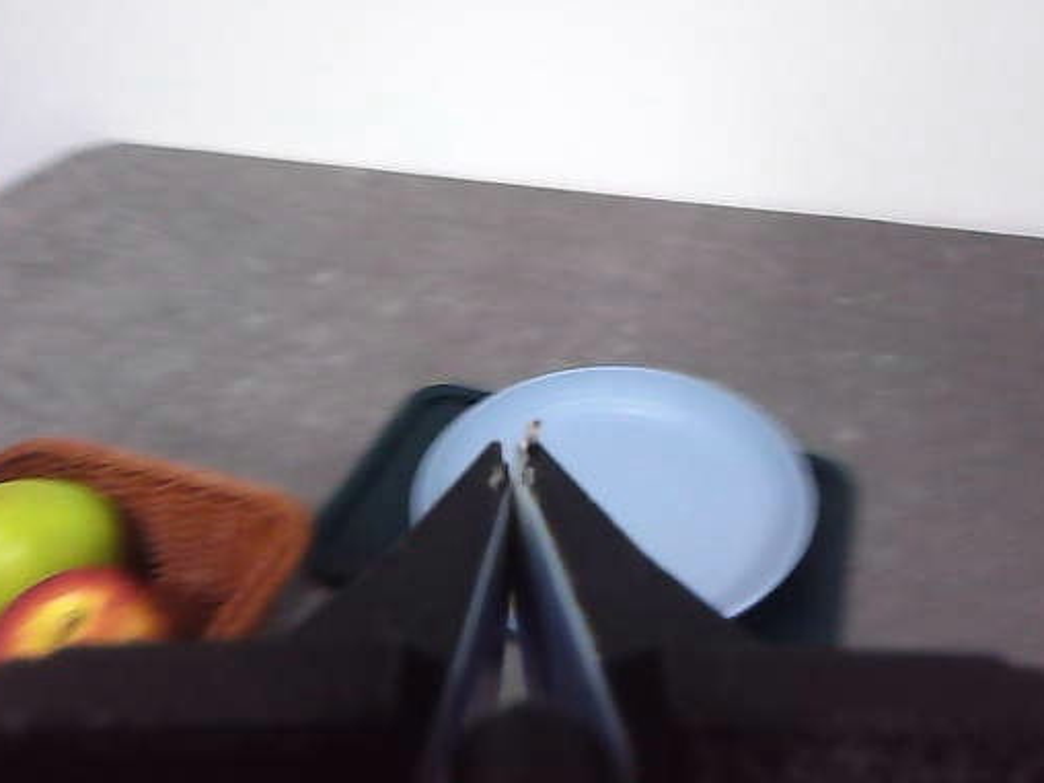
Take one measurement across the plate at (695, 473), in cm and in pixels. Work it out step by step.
Physical size ≈ 20.0 cm
Edges: (458, 419), (812, 527)
Apparent size = √((812 - 458)² + (527 - 419)²) = 370 px
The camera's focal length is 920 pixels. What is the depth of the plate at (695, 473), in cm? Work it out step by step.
Distance = focal length × physical size / apparent size = 920 × 20.0 / 370 = 49.7 cm
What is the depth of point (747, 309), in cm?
66.0
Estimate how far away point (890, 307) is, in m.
0.65
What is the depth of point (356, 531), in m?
0.50
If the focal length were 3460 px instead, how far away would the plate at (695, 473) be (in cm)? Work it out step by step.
Distance = focal length × physical size / apparent size = 3460 × 20.0 / 370 = 187.0 cm
